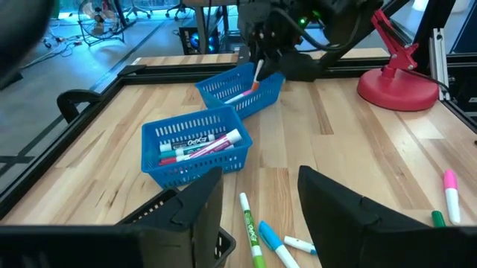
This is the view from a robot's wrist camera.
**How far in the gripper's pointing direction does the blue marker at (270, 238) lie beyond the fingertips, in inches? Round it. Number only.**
5

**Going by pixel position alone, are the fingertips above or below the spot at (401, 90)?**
below

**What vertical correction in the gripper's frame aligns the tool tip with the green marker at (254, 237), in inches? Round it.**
6 down

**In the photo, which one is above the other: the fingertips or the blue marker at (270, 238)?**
the fingertips

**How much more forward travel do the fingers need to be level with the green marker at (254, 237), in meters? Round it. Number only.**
0.13

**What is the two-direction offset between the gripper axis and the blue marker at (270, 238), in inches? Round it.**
1 to the right, 6 down

